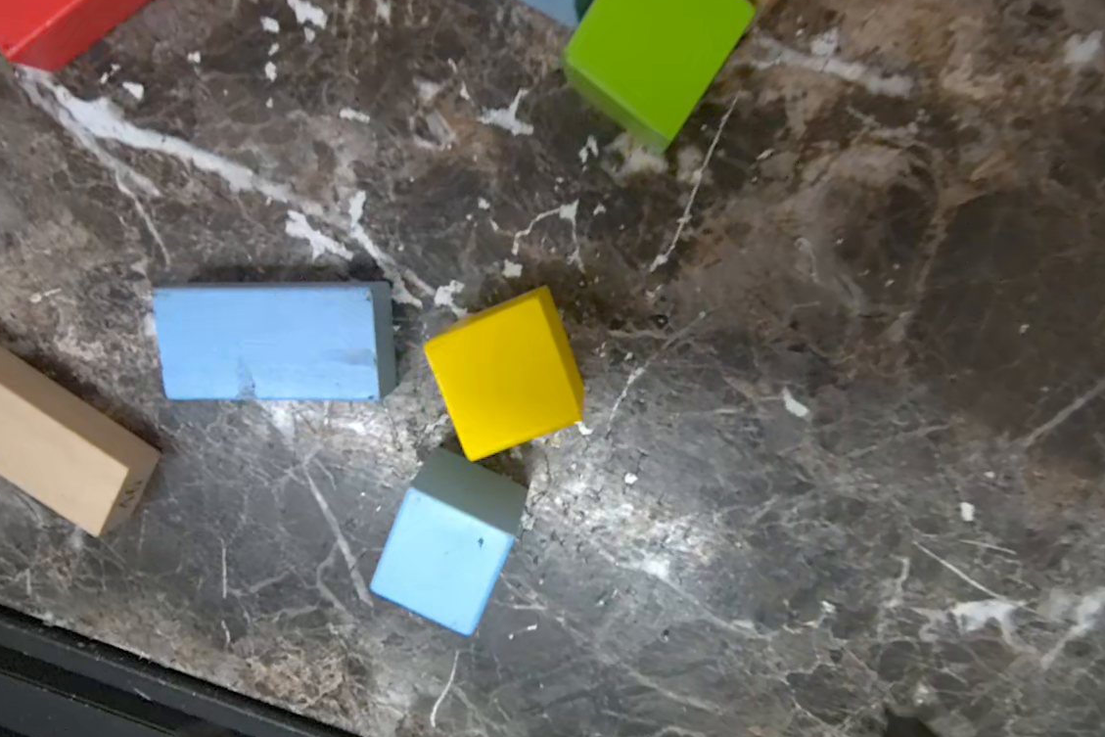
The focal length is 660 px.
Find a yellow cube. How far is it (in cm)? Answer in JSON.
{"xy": [502, 359], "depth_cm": 15.5}
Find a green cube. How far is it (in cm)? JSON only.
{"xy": [666, 22], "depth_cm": 13.7}
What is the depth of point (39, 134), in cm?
18.2
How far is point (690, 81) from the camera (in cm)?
14.0
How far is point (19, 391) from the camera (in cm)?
18.5
